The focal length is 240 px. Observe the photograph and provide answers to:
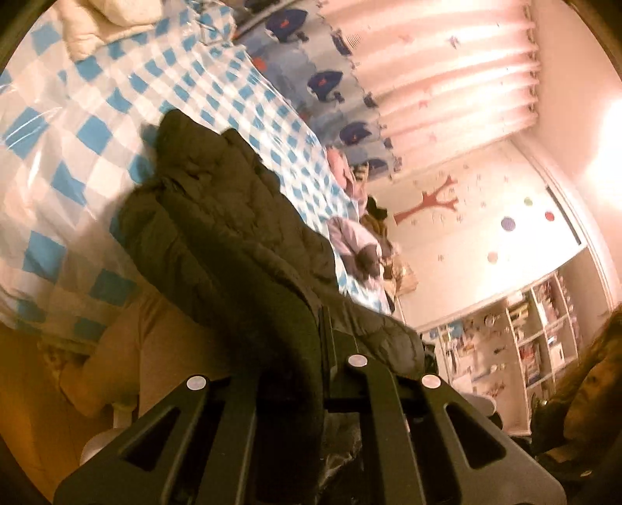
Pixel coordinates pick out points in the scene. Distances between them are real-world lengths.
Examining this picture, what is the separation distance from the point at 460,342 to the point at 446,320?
1.793 ft

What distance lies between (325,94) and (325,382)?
4.870 feet

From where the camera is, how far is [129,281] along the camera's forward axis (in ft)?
0.81

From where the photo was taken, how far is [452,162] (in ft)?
6.03

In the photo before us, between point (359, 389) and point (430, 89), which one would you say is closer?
point (359, 389)

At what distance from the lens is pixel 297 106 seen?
1242mm

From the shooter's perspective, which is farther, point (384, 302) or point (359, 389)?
point (384, 302)

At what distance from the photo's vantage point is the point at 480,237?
5.121 feet

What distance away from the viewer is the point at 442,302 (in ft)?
5.07

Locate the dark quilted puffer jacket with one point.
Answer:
[233,241]

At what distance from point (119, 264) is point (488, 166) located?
2489mm

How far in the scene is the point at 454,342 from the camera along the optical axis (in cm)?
151.5

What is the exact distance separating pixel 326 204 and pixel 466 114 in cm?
137.5

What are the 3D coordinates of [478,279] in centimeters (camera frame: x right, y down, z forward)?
(125.9, 18.9, 146.9)

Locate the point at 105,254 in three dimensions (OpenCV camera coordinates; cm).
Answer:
(-24.9, 0.0, 21.7)

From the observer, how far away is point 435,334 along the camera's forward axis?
1518 millimetres

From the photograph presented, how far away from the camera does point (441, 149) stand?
1662mm

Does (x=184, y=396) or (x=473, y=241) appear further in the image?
(x=473, y=241)

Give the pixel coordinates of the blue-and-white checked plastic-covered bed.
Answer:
[70, 155]
